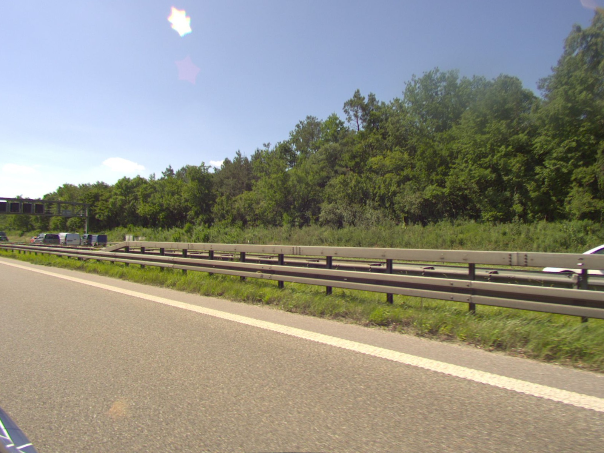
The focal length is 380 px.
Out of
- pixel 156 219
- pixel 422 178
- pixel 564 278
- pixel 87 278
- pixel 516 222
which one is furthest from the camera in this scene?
pixel 156 219

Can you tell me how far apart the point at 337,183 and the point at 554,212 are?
1883 centimetres

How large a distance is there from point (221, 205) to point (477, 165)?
3291cm

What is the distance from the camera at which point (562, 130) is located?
27.6 m

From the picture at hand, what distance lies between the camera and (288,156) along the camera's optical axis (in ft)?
189

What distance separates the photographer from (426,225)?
120 ft

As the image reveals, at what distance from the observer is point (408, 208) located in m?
34.4

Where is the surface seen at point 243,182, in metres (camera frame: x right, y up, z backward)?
(-10.29, 7.55, -65.66)

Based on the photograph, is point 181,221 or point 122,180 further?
point 122,180

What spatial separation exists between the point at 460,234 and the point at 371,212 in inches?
397

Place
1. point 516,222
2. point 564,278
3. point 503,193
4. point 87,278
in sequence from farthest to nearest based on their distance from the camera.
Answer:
point 503,193 → point 516,222 → point 87,278 → point 564,278

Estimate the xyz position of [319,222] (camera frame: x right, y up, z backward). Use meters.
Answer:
(1.86, 0.45, -41.47)

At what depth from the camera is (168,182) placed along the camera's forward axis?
65.3 metres

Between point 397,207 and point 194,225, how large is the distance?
1456 inches

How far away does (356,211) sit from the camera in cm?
3972

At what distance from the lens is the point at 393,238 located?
107 feet

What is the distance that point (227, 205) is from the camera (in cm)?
5394

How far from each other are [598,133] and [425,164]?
42.1ft

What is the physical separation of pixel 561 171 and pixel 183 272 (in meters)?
27.3

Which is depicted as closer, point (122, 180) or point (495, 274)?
point (495, 274)

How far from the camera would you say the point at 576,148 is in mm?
28170

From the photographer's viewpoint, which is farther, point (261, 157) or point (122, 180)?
point (122, 180)

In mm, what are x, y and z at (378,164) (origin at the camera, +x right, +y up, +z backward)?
(8132, 6433, -40386)
